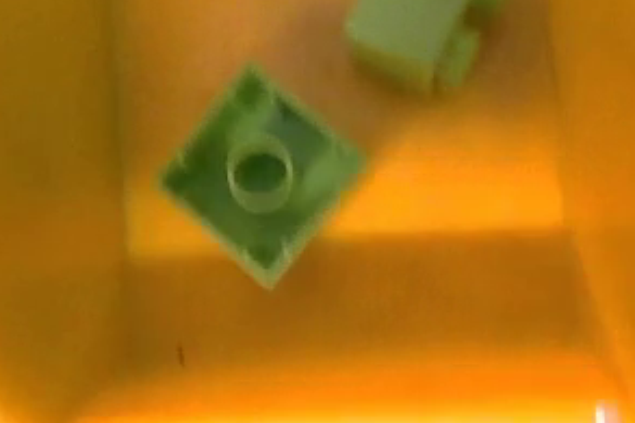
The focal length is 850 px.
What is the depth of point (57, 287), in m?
0.155
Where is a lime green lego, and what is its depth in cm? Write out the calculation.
Location: (265, 170)
Edge pixels: (199, 130), (320, 225)
Apparent size = √((320 − 199)² + (225 − 130)²) = 154 px
True size ≈ 3.2 cm
Distance = focal length × true size / apparent size = 850 × 3.2 / 154 = 17.7 cm
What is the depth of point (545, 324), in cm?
18.5
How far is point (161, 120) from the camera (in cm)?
19.3
